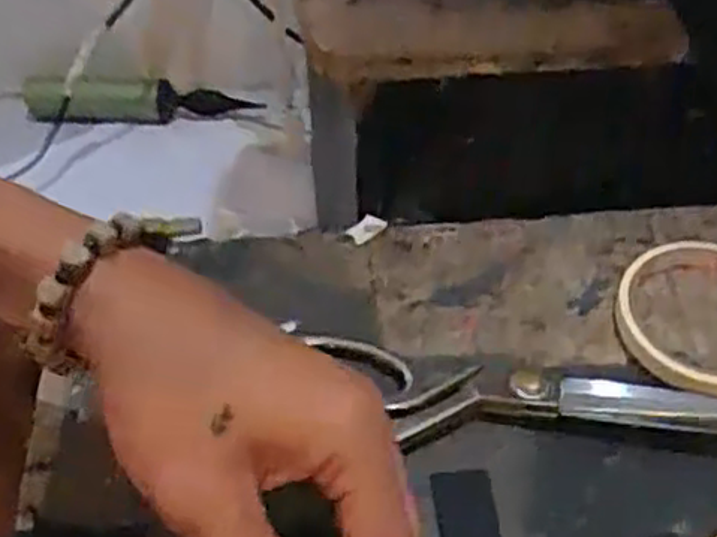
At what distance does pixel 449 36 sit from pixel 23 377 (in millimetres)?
312

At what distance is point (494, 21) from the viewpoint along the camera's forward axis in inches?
23.05

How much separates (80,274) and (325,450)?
0.291ft

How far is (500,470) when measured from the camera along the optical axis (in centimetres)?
39.8

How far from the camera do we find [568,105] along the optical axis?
60.1cm

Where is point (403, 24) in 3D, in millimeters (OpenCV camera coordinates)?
(29, -150, 591)

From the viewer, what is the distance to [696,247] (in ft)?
1.588

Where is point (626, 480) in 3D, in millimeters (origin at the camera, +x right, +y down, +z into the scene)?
(115, 91, 395)

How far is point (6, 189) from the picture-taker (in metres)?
0.313

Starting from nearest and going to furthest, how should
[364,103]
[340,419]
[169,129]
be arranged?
1. [340,419]
2. [364,103]
3. [169,129]

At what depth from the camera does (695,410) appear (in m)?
0.414

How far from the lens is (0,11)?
1145 mm

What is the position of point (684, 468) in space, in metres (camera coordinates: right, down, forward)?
(0.142, 0.088, 0.400)

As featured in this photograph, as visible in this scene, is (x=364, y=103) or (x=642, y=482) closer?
(x=642, y=482)

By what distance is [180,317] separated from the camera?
0.303 metres

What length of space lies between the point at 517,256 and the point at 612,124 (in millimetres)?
178

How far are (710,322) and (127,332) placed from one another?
0.301 metres

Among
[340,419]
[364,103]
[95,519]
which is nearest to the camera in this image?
[340,419]

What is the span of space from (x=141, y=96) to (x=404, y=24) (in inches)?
25.92

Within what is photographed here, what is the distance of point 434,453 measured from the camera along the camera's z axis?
0.403 meters

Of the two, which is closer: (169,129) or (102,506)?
(102,506)

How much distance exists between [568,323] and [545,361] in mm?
26
